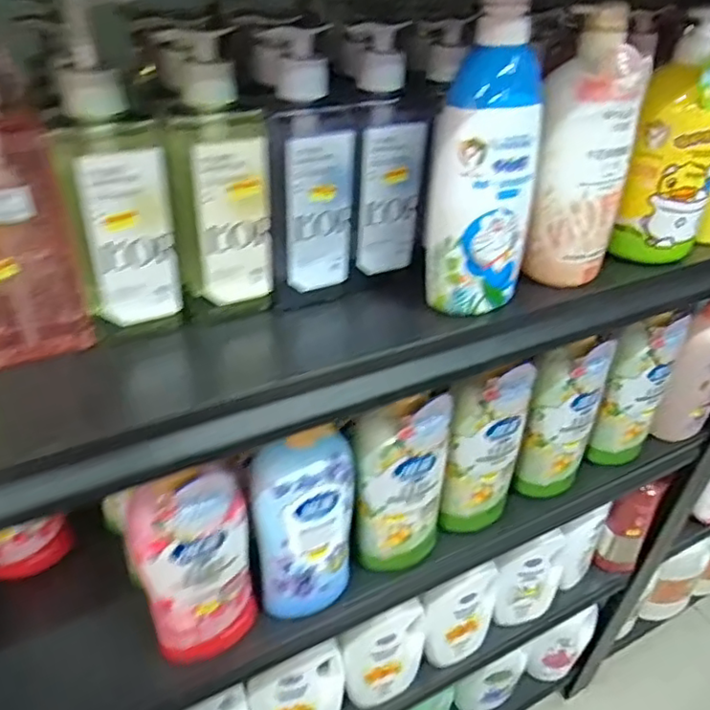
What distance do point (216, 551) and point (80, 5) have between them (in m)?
0.434

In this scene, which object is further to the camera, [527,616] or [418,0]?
[527,616]

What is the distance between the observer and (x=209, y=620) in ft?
1.894

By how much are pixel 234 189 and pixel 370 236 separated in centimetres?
13.1

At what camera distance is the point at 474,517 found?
0.746 m

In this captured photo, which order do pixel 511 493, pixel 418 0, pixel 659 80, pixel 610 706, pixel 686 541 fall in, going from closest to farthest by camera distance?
pixel 659 80 < pixel 418 0 < pixel 511 493 < pixel 686 541 < pixel 610 706

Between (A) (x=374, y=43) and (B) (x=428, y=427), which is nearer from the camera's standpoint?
(A) (x=374, y=43)

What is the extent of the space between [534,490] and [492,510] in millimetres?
71

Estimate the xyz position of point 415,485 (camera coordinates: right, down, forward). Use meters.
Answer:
(0.064, 0.137, 0.640)

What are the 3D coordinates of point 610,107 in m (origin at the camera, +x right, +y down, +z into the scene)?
(0.202, -0.195, 0.484)

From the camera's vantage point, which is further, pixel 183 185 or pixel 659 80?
pixel 659 80

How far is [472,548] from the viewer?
85.2cm

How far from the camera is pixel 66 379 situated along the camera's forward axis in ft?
1.621

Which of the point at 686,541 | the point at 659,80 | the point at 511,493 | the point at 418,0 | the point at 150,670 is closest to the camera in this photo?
the point at 659,80

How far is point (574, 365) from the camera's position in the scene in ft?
2.294

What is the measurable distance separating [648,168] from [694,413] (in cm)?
46.7

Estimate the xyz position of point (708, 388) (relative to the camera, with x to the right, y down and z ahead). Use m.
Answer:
(0.490, 0.046, 0.853)

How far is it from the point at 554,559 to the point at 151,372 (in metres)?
0.772

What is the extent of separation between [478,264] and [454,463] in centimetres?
27.5

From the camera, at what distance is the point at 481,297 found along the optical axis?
51.6 cm

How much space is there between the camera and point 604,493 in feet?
3.145

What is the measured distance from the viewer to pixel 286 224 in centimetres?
48.5

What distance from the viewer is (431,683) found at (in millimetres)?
996
